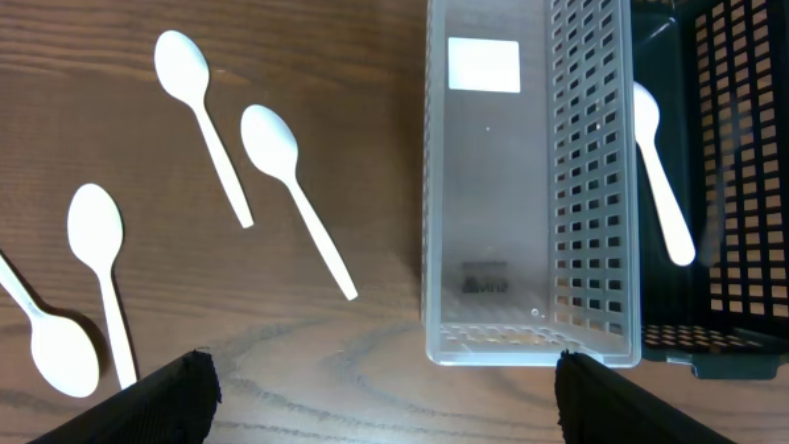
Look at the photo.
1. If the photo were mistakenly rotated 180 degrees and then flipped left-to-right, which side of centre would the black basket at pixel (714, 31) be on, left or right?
right
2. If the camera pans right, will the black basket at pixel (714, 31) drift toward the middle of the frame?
yes
